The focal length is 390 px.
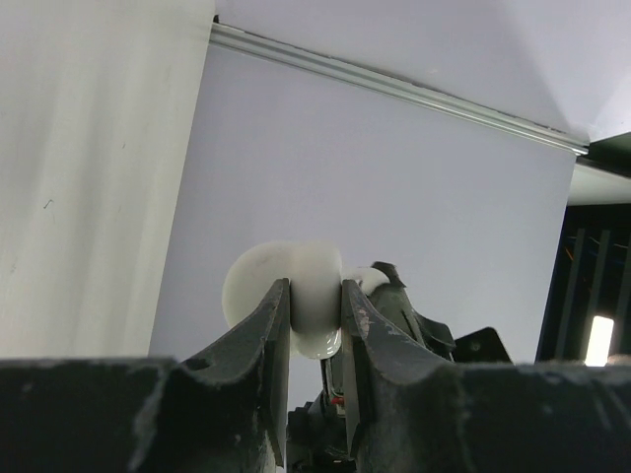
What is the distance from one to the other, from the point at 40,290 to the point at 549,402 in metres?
0.244

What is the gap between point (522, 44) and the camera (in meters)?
0.638

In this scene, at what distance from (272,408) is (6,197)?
0.485ft

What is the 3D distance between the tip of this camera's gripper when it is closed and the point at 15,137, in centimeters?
13.6

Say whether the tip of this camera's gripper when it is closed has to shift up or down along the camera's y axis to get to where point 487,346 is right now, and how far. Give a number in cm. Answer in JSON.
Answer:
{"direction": "down", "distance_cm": 6.9}

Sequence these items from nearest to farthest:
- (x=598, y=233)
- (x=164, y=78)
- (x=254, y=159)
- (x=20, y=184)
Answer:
1. (x=20, y=184)
2. (x=164, y=78)
3. (x=254, y=159)
4. (x=598, y=233)

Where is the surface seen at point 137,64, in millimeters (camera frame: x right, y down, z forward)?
(-143, -133, 297)

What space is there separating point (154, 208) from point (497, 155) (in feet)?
2.557

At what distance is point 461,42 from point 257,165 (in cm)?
43.4

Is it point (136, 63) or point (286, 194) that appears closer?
point (136, 63)

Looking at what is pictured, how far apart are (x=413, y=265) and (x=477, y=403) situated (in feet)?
2.806

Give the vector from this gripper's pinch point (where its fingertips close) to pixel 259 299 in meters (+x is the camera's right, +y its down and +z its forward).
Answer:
(-0.023, 0.007, 0.008)

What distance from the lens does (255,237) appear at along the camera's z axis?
0.777 m

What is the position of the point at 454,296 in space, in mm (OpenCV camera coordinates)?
(309, 141, 897)

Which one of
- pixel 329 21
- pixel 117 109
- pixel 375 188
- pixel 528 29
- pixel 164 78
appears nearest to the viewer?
pixel 117 109

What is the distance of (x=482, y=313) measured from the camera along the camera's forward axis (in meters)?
0.919

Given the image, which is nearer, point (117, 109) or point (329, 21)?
point (117, 109)

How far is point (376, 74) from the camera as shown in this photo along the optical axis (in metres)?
0.808

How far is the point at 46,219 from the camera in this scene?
0.644 ft

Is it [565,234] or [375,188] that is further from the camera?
[565,234]

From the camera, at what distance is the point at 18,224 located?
170mm

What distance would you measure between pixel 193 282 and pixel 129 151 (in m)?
0.465

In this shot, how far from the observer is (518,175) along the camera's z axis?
931 millimetres

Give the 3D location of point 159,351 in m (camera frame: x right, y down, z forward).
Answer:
(-0.314, 0.224, 0.739)

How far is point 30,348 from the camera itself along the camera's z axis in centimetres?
20.5

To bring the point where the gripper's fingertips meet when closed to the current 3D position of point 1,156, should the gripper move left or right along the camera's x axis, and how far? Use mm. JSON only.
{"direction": "left", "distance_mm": 122}

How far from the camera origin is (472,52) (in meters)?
0.684
